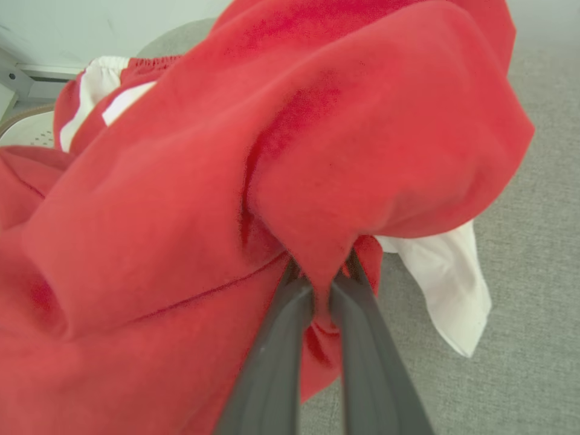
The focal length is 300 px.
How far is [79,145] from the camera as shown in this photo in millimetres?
141

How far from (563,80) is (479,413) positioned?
7.91 inches

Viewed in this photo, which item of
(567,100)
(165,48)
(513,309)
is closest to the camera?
(513,309)

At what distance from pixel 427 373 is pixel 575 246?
0.319 ft

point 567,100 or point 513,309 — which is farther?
point 567,100

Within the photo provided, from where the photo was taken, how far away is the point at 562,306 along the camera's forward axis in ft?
0.409

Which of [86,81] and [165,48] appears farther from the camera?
[165,48]

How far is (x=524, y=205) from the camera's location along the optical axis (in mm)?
141

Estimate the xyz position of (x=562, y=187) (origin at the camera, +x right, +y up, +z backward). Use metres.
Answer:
(0.145, 0.016, -0.140)

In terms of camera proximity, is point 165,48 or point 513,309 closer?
point 513,309

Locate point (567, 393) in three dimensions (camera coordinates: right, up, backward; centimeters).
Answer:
(12.3, -7.9, -11.6)

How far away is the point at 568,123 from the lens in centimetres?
15.1

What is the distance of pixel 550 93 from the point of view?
16.0 centimetres

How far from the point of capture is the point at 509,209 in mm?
142

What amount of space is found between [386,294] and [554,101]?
15.7cm

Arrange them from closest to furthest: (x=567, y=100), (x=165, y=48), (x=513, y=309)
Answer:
(x=513, y=309) < (x=567, y=100) < (x=165, y=48)

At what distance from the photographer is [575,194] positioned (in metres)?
0.138

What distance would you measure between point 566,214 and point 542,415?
9.7 cm

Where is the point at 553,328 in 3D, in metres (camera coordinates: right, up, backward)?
(0.122, -0.052, -0.123)

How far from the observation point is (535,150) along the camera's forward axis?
14.9cm

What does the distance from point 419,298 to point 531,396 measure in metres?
0.063

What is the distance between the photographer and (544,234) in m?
0.135

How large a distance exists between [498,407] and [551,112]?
164mm
